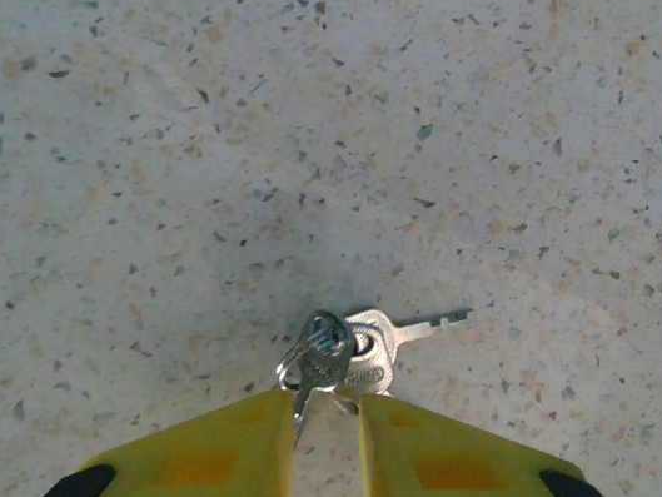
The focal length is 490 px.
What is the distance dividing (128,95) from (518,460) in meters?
0.102

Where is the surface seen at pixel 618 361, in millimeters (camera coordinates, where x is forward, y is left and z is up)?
(123, -72, -28)

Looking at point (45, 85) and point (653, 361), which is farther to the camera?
point (653, 361)

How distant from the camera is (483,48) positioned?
0.379 feet

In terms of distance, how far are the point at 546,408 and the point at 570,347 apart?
0.016 meters

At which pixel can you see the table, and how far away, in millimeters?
(144,128), 106 millimeters

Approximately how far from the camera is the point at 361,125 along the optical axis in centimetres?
11.2

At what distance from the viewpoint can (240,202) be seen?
11.0 centimetres

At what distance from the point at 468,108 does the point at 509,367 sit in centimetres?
6.3

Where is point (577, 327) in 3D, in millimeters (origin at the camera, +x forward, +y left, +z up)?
(121, -61, -19)

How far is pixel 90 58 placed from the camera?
4.10 inches

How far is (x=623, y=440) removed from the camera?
124 millimetres

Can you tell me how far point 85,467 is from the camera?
0.063 m

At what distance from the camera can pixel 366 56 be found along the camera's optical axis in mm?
112

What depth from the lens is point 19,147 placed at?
103mm

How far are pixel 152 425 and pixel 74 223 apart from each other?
0.158 ft
